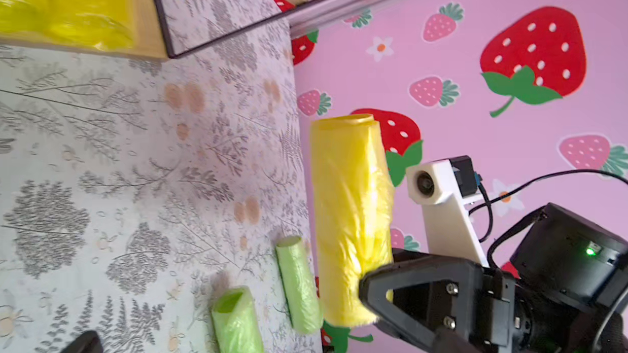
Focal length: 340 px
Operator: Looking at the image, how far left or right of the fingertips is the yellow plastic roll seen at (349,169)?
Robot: Right by 1.8 in.
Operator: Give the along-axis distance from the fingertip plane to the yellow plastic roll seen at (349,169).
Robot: 4.9 in.
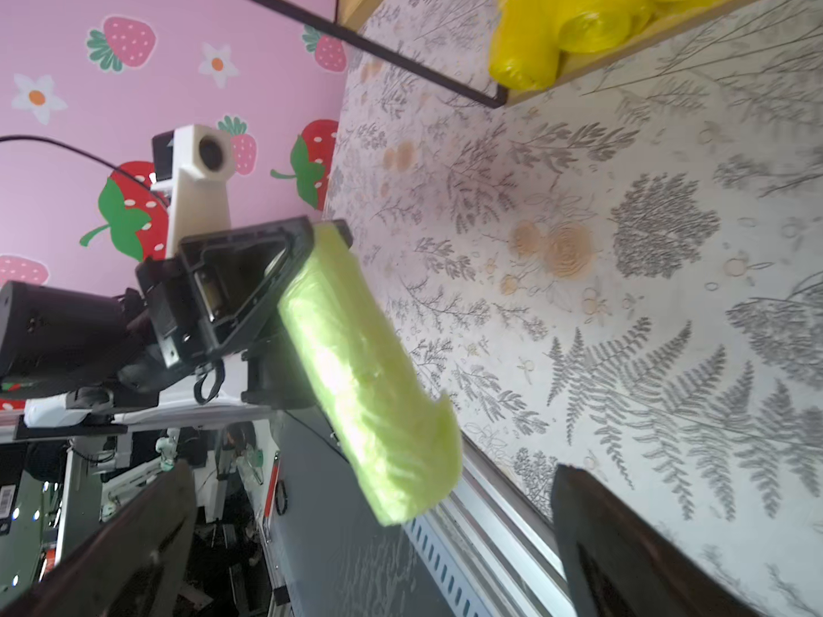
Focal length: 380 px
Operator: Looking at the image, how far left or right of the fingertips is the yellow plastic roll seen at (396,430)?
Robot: Right by 0.4 in.
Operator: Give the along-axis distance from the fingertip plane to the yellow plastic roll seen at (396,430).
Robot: 2.4 in.
